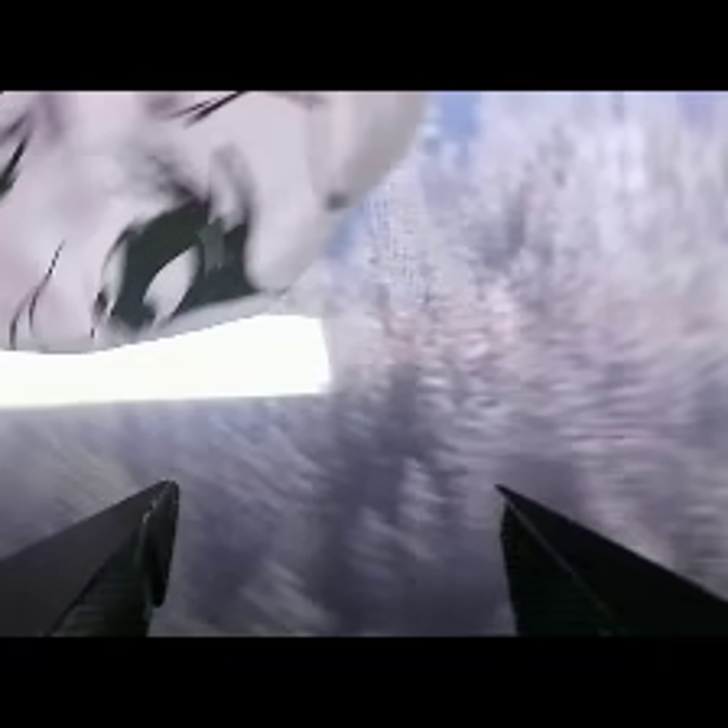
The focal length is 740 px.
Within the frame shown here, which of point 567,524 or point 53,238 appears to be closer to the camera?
point 567,524

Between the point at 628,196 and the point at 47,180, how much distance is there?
0.24 m

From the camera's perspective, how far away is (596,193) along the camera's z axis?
28.7 cm

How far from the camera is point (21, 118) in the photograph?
31.9 centimetres

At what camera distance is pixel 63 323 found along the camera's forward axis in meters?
0.32

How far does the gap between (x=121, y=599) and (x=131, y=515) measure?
0.064 feet

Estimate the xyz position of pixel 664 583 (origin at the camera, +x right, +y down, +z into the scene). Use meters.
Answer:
(0.064, 0.033, 0.138)

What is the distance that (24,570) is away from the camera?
0.466ft

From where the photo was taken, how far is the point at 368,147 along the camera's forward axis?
0.955 ft

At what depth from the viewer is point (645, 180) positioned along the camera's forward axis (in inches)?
11.10

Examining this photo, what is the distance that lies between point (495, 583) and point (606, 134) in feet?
0.60

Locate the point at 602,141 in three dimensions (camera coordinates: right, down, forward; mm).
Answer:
(108, -99, 282)

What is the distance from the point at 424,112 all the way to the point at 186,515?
19.5cm

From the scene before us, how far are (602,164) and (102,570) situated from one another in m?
0.24

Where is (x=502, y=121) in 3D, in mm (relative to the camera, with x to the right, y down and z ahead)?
(71, -108, 287)

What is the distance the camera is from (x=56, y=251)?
320 millimetres

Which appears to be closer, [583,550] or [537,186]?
[583,550]

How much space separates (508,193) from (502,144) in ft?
0.06

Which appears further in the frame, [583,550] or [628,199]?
[628,199]

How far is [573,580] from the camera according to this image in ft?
0.48

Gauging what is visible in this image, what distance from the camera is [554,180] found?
289mm
